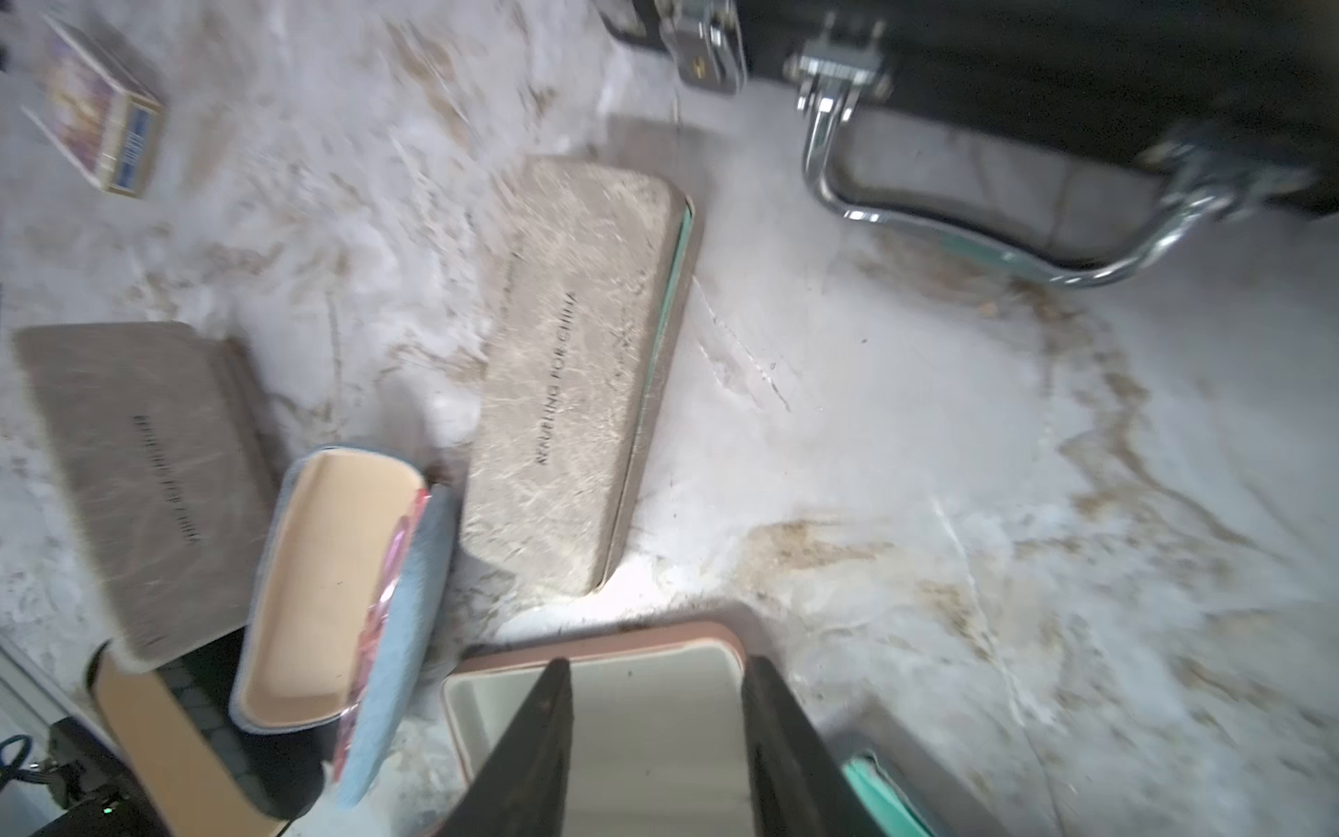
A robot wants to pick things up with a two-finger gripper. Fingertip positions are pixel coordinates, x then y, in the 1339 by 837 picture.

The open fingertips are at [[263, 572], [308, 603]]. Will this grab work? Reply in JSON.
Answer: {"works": true}

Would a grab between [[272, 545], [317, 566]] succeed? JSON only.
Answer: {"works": true}

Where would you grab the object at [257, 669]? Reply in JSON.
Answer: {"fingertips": [[254, 538], [328, 596]]}

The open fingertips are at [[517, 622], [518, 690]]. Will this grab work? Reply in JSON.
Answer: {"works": true}

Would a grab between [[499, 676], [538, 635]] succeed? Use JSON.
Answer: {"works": false, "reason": "slips"}

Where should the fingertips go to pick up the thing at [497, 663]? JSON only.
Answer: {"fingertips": [[529, 625], [556, 672]]}

